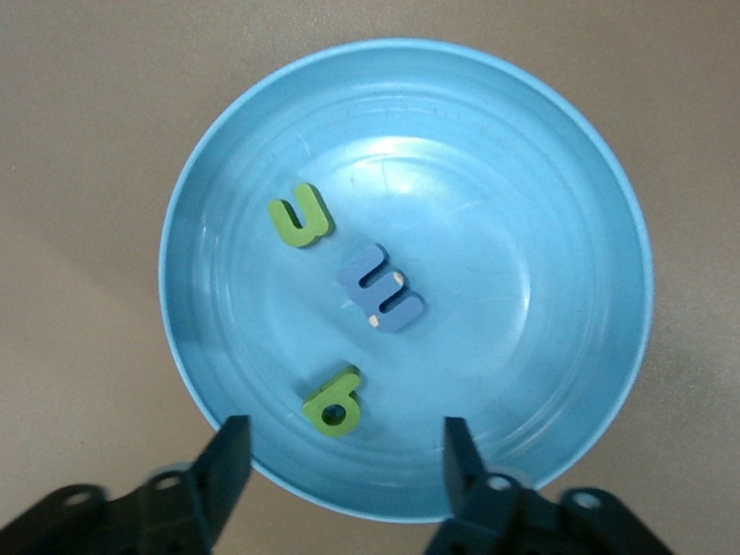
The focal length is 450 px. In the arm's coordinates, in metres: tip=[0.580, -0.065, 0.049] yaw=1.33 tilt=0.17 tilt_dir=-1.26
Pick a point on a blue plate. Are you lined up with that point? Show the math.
Blue plate: pixel (443, 156)
Spot straight below the gripper: (366, 396)
Error right in the image: about 0.035 m
Error up in the image: about 0.109 m
Image right, in the arm's axes = (cos(yaw), sin(yaw)) = (cos(1.33), sin(1.33)) = (0.238, 0.971)
Image up, in the arm's axes = (-sin(yaw), cos(yaw)) = (-0.971, 0.238)
Move = error right * image right + error up * image up = 0.035 * (0.238, 0.971) + 0.109 * (-0.971, 0.238) = (-0.098, 0.060) m
Target = tip + move = (0.580, -0.065) + (-0.098, 0.060) = (0.482, -0.005) m
Distance to move = sqrt((-0.098)^2 + 0.060^2) = 0.115 m
Lined up (within 0.02 m)? 0.115 >= 0.02, so no
